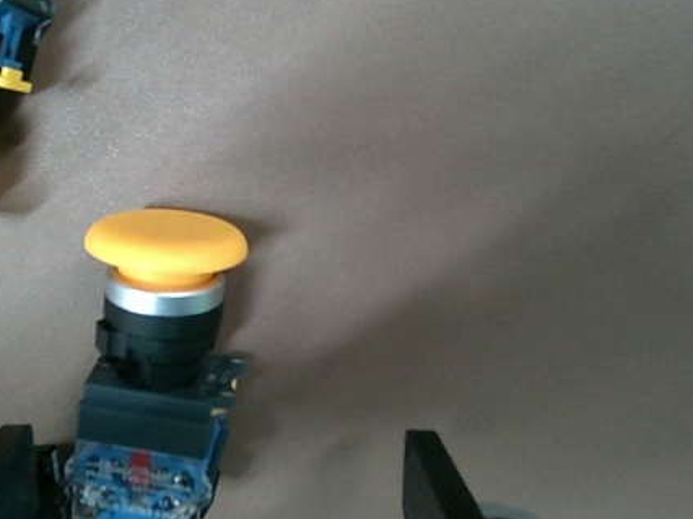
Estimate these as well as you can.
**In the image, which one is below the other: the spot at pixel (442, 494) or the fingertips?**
the spot at pixel (442, 494)

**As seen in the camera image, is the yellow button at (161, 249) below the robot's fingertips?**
no

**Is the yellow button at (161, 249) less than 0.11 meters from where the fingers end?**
yes

